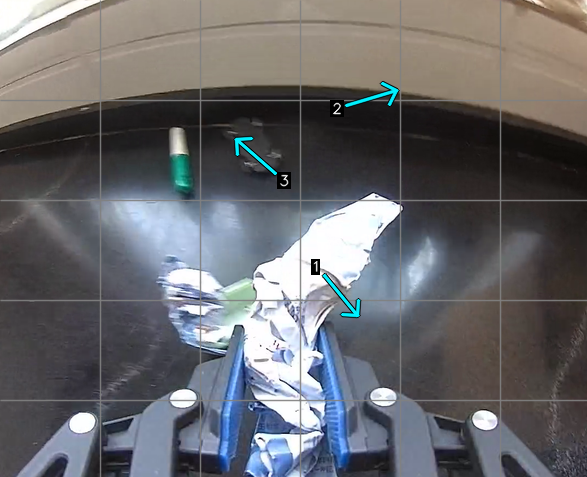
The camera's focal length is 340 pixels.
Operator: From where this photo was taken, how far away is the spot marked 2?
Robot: 28.6 cm
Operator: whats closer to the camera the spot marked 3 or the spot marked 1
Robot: The spot marked 1
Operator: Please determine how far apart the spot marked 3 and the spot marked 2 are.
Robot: 16.4 cm
